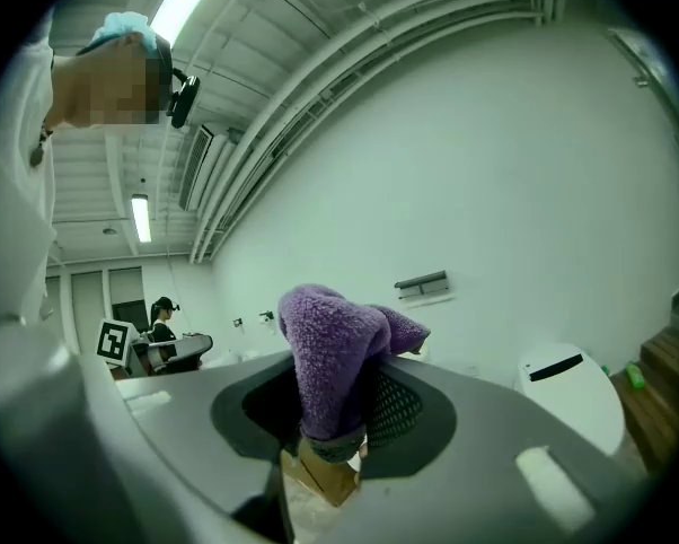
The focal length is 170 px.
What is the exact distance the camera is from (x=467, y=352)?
0.833 meters

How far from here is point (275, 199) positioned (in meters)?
1.768

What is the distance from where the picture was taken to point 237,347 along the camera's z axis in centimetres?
309.5

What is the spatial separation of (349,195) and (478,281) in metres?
1.030

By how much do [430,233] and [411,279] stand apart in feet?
0.993

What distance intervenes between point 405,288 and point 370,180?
2.555ft

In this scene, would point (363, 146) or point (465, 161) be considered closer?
point (465, 161)

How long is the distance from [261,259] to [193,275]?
2563 millimetres

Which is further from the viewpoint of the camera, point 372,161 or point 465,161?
point 372,161

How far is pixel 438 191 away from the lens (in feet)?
2.808

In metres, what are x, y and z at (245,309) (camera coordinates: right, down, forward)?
(-1.540, 0.628, 2.544)

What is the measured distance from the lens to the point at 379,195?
1077 millimetres

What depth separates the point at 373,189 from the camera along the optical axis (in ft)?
3.588

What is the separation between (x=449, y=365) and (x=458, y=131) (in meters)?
1.436

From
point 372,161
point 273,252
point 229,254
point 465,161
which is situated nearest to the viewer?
point 465,161

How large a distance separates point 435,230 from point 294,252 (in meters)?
1.247

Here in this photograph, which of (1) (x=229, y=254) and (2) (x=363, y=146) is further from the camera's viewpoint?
(1) (x=229, y=254)

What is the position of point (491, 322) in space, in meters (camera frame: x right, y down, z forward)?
(0.846, 0.285, 0.751)

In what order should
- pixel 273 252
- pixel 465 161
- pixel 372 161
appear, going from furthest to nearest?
pixel 273 252, pixel 372 161, pixel 465 161

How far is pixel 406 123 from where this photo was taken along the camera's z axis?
88.0 cm

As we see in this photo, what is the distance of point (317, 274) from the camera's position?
1485mm

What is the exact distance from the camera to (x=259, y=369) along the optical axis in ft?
0.223

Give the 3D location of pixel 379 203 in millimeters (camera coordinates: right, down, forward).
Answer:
(271, -459, 1082)
